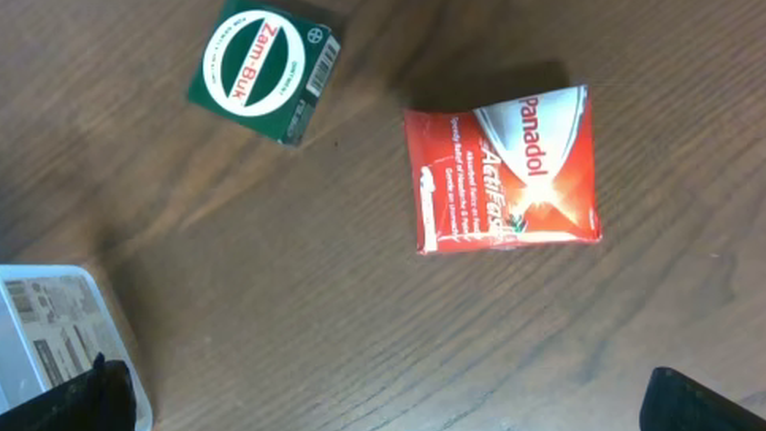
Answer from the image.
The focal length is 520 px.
Kindly provide the distance between the container near <19, 320> and the box near <270, 54>. (Unit: millimetres)

176 millimeters.

Please tell me the depth of the container near <19, 320> as seen from the camera. (Unit: millimetres)

241 millimeters.

Is the box near <270, 54> more than 160 millimeters wide, edge to edge? (Y/N)

N.

What's the distance to the box near <270, 54> from the camera position in millimetres?

262 millimeters.

